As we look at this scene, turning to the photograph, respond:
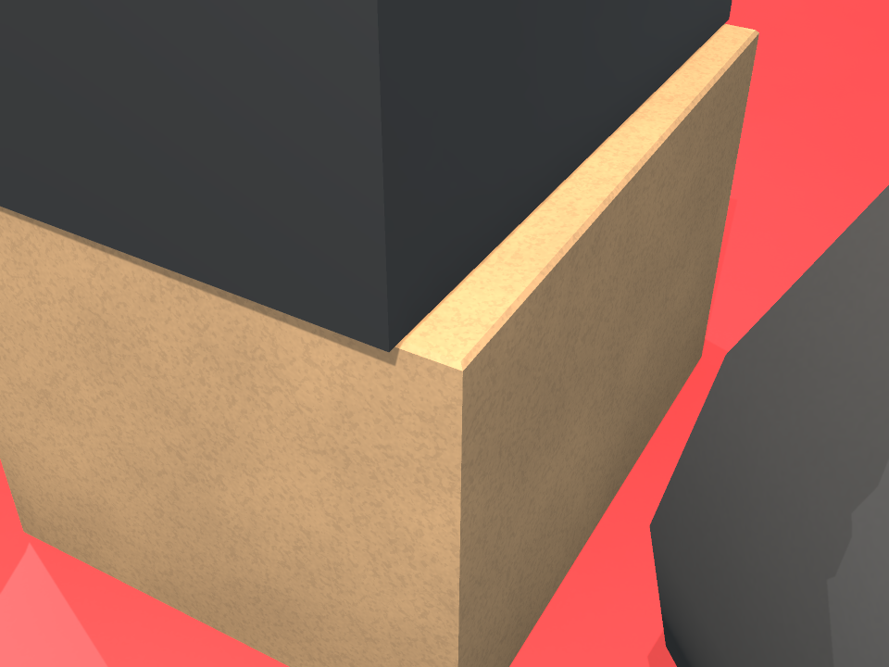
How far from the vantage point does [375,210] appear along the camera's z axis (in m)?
0.14

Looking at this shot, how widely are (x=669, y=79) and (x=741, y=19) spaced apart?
287 mm

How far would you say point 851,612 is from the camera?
0.09 meters

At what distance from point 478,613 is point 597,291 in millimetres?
59

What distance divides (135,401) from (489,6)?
0.10 m

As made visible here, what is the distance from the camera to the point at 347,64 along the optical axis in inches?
5.14

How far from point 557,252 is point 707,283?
4.47 inches

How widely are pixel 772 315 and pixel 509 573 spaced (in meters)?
0.10

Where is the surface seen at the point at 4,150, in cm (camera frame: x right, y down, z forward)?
(-6.8, -2.8, 17.5)

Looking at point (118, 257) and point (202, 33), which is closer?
point (202, 33)

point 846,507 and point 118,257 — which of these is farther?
point 118,257

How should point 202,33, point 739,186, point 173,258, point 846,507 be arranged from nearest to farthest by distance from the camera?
point 846,507, point 202,33, point 173,258, point 739,186

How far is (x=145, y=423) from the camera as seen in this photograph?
20.0cm

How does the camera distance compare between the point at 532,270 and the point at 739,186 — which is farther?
the point at 739,186

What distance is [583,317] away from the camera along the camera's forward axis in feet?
0.64

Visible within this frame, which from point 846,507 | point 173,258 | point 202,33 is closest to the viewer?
point 846,507

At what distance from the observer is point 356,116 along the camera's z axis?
0.439 feet

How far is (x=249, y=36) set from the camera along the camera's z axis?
0.446ft

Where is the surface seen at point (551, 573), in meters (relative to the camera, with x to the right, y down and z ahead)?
(0.022, 0.048, 0.228)

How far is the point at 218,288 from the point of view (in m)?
0.17

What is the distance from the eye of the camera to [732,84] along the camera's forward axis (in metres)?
0.24

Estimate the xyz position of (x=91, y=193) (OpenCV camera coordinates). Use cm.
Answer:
(-5.3, -2.1, 16.9)

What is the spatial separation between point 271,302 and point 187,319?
0.02 m
